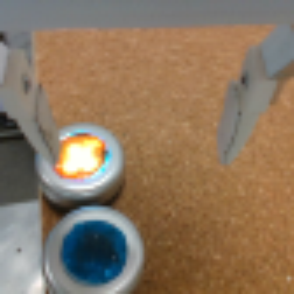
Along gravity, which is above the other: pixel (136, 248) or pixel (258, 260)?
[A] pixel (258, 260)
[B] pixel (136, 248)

[B]

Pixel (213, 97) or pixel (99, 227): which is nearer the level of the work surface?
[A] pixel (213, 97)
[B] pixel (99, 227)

[A]

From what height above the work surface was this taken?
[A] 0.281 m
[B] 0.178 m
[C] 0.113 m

[A]

